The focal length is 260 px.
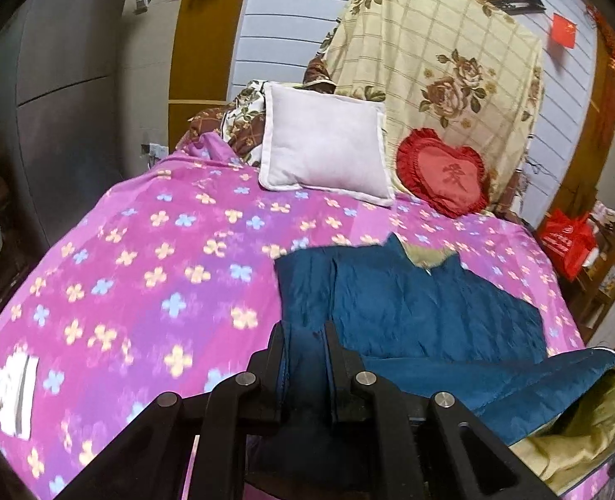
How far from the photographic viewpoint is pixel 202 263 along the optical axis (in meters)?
0.41

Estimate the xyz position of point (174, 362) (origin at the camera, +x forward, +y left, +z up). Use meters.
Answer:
(0.265, 0.165, -0.137)

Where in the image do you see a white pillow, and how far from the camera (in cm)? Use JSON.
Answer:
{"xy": [327, 150], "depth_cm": 67.8}

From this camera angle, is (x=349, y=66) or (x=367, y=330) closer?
(x=367, y=330)

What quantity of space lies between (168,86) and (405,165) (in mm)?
1181

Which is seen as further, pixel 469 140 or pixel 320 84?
pixel 469 140

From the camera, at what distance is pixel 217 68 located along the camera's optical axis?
888 millimetres

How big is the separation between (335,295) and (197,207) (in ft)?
1.17

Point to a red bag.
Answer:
[569, 242]

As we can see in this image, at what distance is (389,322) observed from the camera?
1.016ft

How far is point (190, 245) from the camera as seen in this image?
433mm

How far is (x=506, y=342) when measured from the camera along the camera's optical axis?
0.30 m

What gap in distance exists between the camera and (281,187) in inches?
25.80

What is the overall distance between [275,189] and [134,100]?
1.19m

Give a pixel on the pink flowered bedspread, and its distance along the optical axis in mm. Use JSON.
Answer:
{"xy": [139, 275], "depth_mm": 354}

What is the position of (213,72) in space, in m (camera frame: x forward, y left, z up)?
(0.901, 0.419, 0.806)

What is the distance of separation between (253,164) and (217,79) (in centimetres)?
56.4

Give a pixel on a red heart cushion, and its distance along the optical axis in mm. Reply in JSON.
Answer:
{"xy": [444, 175], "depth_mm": 865}

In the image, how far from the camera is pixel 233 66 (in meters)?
0.90

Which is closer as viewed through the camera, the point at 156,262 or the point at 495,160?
the point at 156,262

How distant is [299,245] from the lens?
0.49 m

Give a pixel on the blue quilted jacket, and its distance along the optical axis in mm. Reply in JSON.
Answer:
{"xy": [410, 300], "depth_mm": 331}
